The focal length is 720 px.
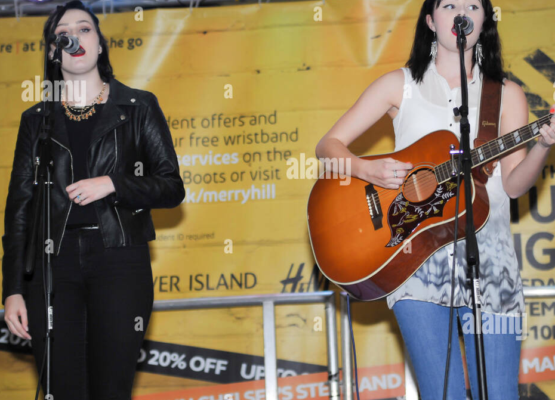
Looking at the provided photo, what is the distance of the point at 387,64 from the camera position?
470 cm

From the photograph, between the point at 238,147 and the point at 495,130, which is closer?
the point at 495,130

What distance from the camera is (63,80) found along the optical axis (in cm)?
282

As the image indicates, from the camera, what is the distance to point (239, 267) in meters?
4.68

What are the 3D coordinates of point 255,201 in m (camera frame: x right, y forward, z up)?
(-0.14, 4.70, -0.01)

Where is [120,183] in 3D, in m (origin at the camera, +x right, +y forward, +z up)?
(-0.56, 2.59, 0.06)

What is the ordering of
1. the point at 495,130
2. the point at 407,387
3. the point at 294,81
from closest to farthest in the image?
the point at 495,130 < the point at 407,387 < the point at 294,81

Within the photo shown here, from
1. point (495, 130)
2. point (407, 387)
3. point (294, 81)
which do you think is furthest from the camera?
point (294, 81)

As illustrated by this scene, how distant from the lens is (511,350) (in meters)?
2.27

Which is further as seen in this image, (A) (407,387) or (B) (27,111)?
(A) (407,387)

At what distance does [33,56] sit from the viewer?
496cm

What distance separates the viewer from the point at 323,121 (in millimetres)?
4696

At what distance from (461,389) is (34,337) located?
57.0 inches

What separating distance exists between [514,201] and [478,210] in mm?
2185

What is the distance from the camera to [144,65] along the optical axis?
16.1 ft

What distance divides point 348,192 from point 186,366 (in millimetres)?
2291

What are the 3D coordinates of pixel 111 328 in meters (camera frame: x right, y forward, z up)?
(-0.57, 2.50, -0.44)

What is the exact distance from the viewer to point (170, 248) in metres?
4.74

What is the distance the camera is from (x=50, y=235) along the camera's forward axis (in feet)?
8.14

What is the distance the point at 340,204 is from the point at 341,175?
0.11 m

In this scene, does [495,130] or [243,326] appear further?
[243,326]

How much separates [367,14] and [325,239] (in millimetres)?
2405

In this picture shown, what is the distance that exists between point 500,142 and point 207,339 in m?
2.72
